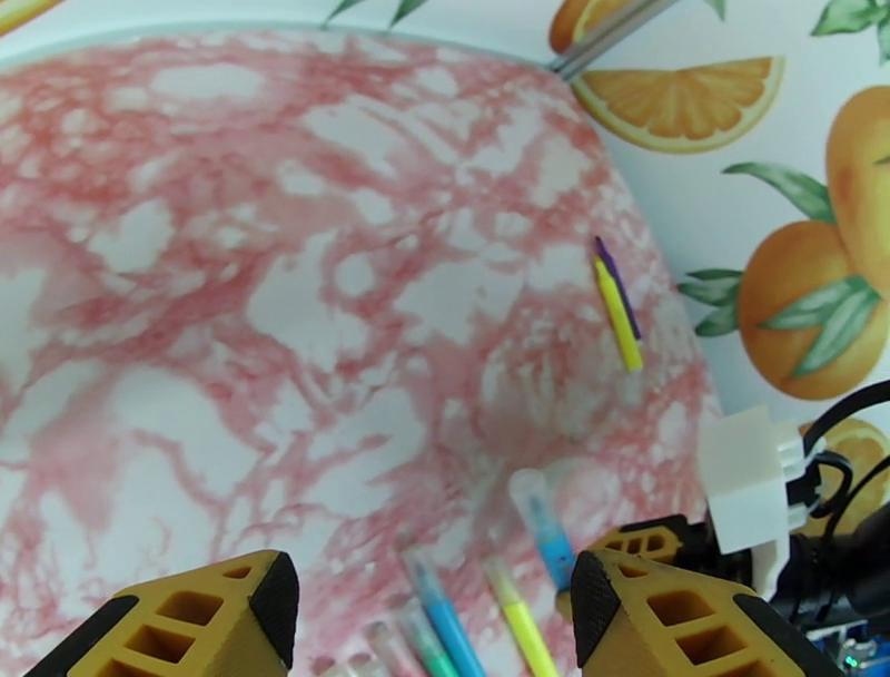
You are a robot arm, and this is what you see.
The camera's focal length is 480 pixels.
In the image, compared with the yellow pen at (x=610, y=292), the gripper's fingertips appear lower.
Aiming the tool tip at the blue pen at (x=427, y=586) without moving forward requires 6 millimeters left and 149 millimeters down.
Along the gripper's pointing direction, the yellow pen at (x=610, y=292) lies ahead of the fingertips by 356 millimeters.
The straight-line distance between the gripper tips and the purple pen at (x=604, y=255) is 429 millimeters.
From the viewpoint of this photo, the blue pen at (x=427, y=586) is 243 millimeters away.
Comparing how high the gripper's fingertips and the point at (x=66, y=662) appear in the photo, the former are higher.
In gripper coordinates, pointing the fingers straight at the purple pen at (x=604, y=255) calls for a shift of 174 millimeters right and 45 millimeters down.
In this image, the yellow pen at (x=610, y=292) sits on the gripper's right.
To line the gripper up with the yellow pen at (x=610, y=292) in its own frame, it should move 172 millimeters right and 72 millimeters down.
